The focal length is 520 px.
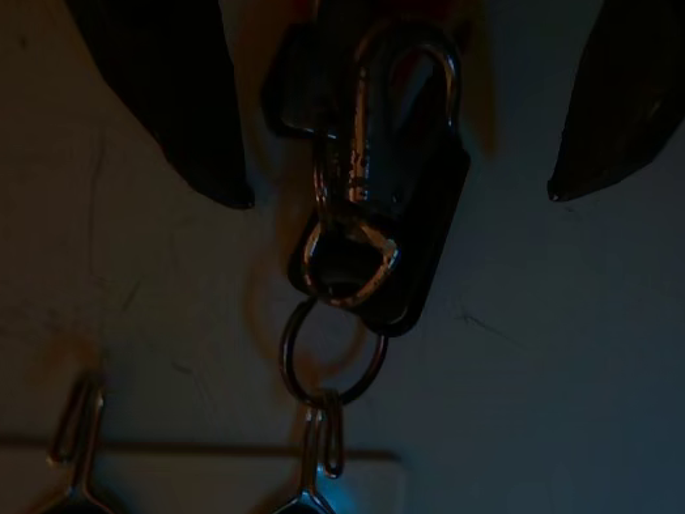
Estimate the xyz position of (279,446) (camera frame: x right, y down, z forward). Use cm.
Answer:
(-1.5, 4.4, 12.0)

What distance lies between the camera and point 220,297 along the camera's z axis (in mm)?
114

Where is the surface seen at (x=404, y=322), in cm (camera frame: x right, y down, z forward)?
(1.2, 1.3, 10.3)

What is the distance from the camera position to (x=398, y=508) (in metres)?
0.130

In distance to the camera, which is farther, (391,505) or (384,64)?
(391,505)

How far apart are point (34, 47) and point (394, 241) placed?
76 millimetres

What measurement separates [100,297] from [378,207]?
0.201ft

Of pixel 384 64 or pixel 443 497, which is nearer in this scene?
pixel 384 64

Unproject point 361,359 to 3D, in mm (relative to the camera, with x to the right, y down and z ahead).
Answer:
(4, 24, 121)

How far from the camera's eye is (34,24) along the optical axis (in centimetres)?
9.7

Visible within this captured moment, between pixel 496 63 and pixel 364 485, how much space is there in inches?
4.06

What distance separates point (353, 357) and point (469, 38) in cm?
7.5

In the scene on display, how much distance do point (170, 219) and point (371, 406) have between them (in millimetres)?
64

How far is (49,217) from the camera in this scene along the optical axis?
0.106 m

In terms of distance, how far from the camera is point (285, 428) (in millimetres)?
120

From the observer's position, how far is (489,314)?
12.7 cm

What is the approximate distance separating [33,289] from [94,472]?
0.136ft

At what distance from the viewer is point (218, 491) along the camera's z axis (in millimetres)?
119

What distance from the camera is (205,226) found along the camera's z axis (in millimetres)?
111

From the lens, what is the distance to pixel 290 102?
0.099 meters
